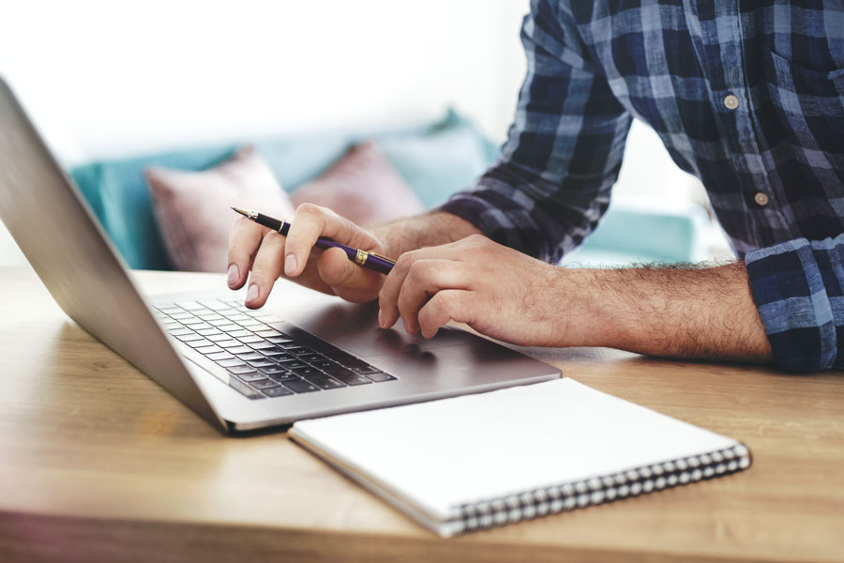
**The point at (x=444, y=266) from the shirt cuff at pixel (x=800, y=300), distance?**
Around 23.2 centimeters, point to point.

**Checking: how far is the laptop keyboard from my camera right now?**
That's 82.9 centimeters.

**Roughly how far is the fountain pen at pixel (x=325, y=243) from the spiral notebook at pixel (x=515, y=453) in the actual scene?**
Roughly 32.1 centimeters.

